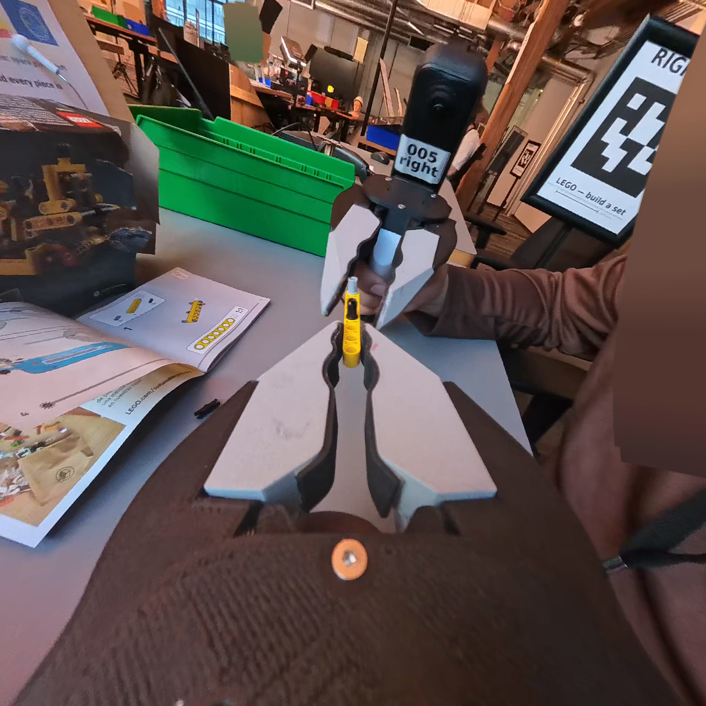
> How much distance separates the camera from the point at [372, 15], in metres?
About 4.840 metres from the camera.
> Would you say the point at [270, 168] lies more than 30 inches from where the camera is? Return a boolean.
False
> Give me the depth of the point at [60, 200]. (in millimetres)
179 millimetres from the camera.
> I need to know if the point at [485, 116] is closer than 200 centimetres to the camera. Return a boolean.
False
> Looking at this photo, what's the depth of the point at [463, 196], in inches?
I'd say 134.3 inches.
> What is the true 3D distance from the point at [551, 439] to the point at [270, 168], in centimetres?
The distance is about 61.7 centimetres.
